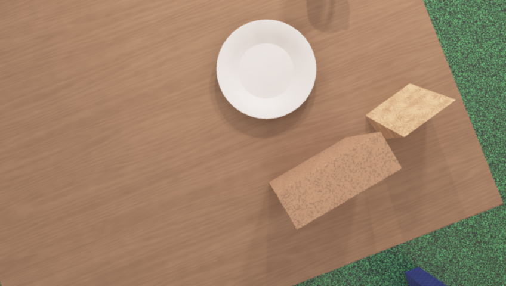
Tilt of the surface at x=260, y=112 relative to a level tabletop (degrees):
27
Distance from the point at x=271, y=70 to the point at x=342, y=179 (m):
0.320
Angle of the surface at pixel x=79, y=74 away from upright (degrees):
90
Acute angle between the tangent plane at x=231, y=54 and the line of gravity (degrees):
63
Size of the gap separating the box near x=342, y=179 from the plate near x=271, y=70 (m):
0.099
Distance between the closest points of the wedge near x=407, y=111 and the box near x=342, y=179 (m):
0.058
